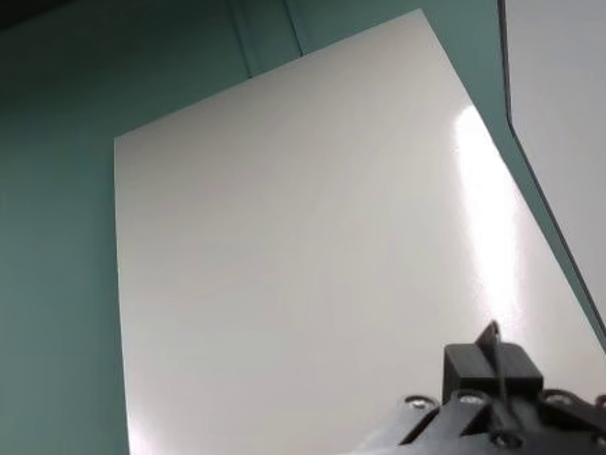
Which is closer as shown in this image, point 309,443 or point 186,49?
point 309,443

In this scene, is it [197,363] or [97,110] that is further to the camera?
[97,110]

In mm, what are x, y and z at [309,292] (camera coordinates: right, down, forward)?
(13, 137, 1717)

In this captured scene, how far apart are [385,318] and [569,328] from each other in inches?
13.37

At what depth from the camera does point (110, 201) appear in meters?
2.270

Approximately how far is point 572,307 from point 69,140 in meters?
1.539

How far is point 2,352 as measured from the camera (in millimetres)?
2163

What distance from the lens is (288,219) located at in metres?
1.860

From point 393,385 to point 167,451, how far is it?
45.9 centimetres

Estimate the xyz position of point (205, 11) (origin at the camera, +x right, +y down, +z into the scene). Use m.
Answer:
(-0.293, -0.650, 2.478)

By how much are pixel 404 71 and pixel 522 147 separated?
99.0 cm

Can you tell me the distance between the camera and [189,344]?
1.738m

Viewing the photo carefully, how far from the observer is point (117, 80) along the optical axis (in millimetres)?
2464

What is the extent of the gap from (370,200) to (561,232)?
2.653 ft

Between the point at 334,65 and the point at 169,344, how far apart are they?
0.853 m

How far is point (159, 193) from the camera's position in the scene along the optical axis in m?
2.063

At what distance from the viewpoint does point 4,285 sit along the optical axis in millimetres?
2256

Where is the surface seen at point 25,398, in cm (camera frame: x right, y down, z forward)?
(-70.6, 43.5, 207.9)

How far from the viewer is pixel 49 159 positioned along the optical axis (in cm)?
240.7

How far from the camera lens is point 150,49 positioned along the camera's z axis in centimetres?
247.9

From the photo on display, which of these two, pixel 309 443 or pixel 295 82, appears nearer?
pixel 309 443
